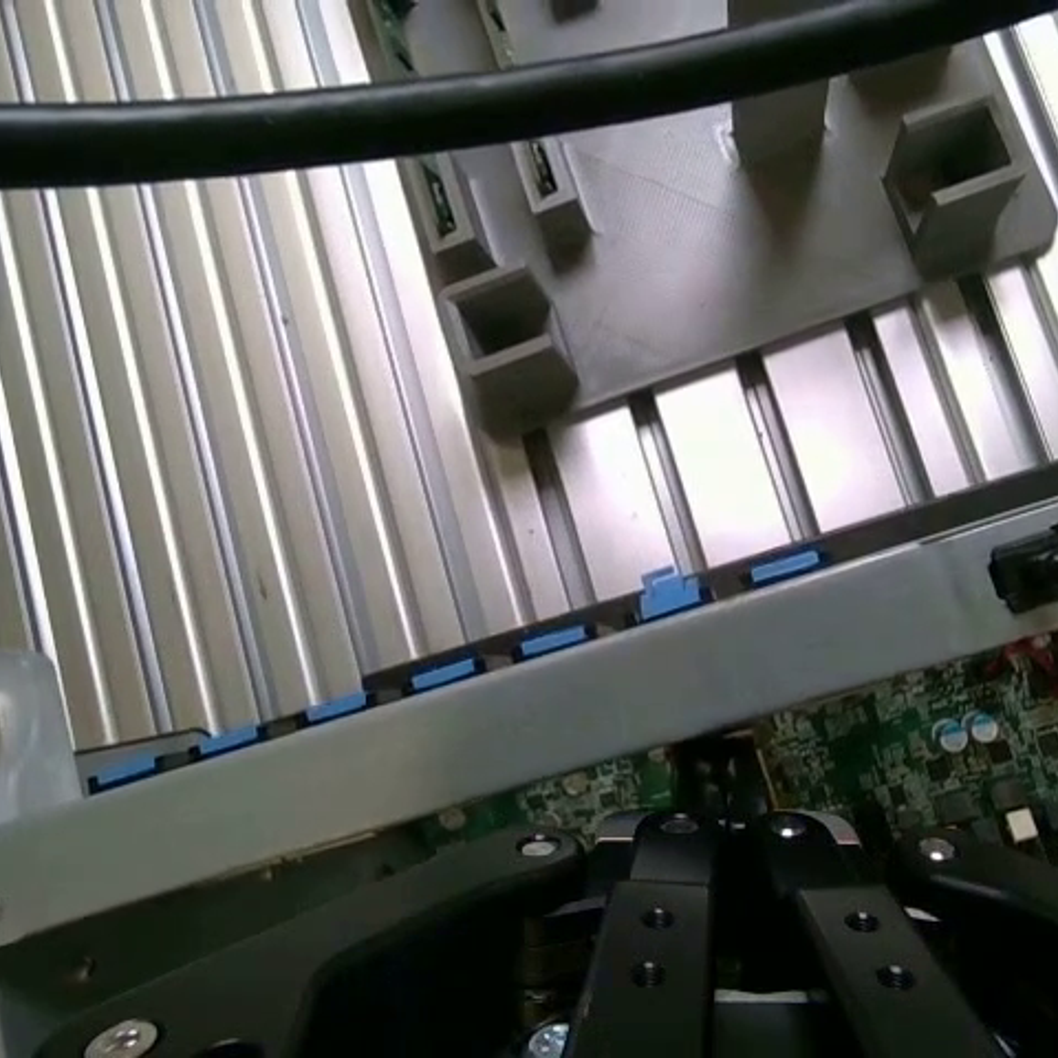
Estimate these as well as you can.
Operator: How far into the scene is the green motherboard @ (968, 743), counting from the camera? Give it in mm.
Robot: 258mm or so.
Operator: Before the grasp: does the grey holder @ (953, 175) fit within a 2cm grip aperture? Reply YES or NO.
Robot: NO
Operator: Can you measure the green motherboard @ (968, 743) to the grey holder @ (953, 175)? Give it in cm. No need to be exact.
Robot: It comes to 18cm.
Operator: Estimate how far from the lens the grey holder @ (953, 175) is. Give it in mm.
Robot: Looks like 277mm.
